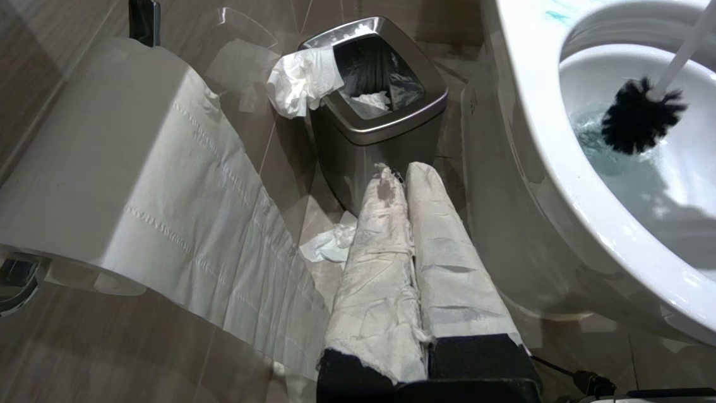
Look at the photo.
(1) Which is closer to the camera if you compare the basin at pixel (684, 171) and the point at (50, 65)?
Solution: the point at (50, 65)
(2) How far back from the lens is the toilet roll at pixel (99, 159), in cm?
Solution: 16.4 cm
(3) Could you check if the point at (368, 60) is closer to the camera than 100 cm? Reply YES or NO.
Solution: YES
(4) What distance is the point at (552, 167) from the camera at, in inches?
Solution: 15.0 in
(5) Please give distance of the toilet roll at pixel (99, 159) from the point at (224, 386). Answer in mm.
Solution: 419 mm
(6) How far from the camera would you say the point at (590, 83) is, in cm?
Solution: 56.7 cm
